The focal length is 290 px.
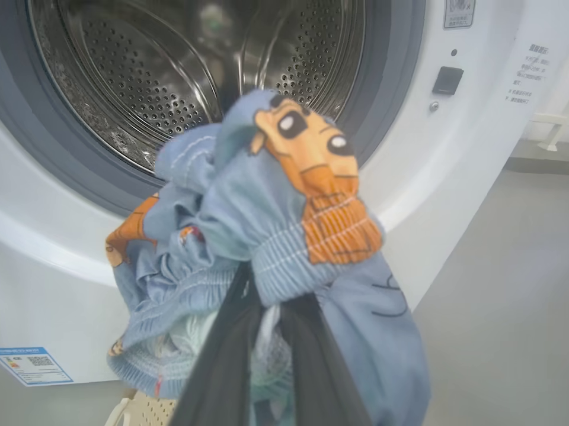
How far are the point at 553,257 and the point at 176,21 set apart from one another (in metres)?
1.131

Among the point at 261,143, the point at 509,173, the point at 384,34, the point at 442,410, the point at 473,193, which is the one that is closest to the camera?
the point at 261,143

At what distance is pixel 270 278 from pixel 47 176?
0.267m

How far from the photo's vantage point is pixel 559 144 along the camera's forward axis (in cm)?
141.5

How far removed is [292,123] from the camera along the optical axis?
0.241ft

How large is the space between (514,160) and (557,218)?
377 mm

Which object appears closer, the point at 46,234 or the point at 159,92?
the point at 46,234

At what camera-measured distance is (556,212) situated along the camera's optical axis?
105.7 cm

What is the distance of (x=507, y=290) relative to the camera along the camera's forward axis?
704 millimetres

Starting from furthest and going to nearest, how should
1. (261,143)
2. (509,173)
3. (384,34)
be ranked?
(509,173), (384,34), (261,143)

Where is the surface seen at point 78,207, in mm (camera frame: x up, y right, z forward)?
(5, -193, 264)

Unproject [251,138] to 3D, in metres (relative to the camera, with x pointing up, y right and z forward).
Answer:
(0.020, -0.009, 0.078)

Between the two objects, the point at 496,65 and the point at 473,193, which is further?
the point at 473,193

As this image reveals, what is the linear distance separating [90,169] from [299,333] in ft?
0.855

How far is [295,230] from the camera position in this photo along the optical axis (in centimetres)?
7.0

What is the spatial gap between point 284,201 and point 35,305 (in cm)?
37.2

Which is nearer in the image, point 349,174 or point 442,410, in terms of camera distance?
point 349,174

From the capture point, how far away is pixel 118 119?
46.9cm

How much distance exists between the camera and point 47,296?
295 millimetres

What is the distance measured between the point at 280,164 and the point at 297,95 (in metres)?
0.532

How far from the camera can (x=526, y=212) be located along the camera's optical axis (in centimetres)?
103.7

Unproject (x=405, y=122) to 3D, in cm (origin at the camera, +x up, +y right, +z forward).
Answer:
(8.5, 11.4, 27.6)

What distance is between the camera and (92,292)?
0.303 meters
